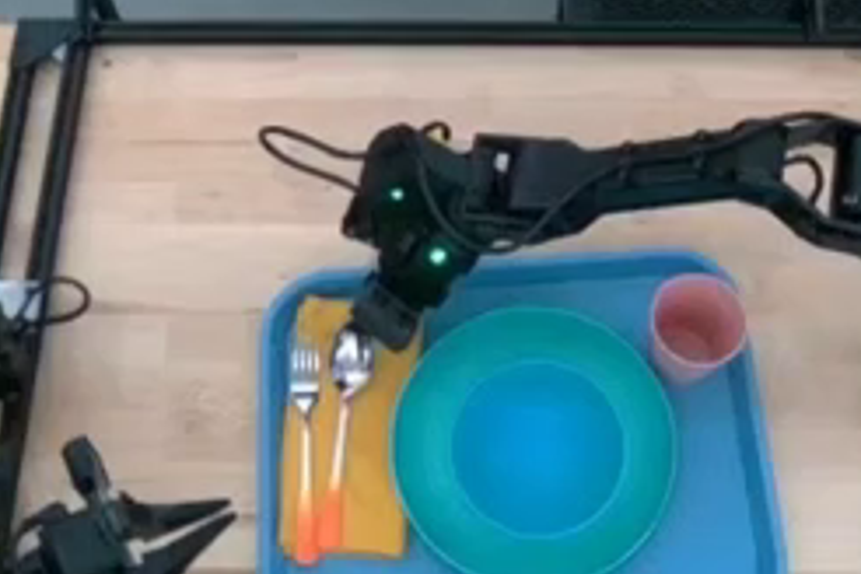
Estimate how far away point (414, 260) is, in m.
0.940
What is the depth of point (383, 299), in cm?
90.2
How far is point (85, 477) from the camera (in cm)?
79.7
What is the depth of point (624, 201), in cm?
82.5
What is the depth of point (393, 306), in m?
0.906
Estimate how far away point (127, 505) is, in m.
0.793
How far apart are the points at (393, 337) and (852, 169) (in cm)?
37.3
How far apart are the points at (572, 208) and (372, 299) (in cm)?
17.9
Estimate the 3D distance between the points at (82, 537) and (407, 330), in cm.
28.8
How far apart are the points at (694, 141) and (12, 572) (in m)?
0.564
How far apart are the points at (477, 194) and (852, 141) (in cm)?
27.9
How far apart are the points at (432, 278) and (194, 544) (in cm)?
28.4
